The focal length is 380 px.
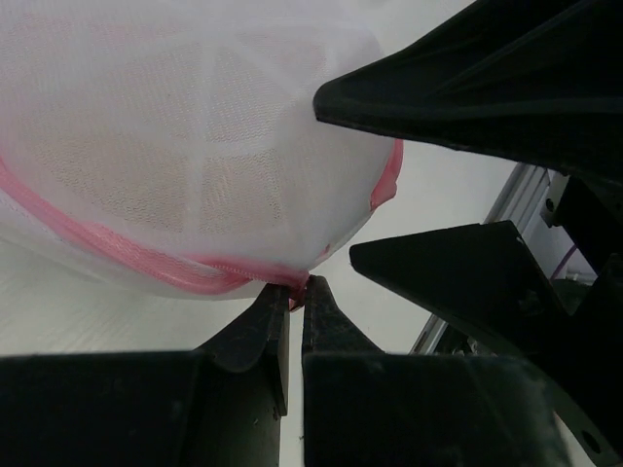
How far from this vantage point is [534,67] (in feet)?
0.286

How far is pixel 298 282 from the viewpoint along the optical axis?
12.7 centimetres

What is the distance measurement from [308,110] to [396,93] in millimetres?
35

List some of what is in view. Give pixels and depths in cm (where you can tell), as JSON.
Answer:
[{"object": "peach bra", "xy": [122, 187], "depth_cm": 11.8}, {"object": "laundry bag", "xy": [195, 107]}]

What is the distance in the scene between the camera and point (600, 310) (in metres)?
0.131

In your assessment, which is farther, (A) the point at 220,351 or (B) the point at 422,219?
(B) the point at 422,219

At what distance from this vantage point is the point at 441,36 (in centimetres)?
10.4

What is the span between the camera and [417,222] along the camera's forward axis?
41.9 centimetres

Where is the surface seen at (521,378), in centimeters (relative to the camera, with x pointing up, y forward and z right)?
(-1.2, 3.2, 1.8)

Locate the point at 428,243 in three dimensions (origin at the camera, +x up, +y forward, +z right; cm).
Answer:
(-0.2, 16.9, 5.1)

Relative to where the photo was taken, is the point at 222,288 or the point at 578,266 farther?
the point at 578,266

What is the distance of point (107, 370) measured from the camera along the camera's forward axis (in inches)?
1.28

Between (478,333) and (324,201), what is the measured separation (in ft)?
0.265

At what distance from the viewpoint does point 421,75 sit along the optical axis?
0.100 m

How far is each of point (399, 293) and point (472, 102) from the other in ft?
0.298

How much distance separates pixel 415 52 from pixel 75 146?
108mm

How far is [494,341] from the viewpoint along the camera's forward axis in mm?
142

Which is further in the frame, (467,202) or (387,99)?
(467,202)
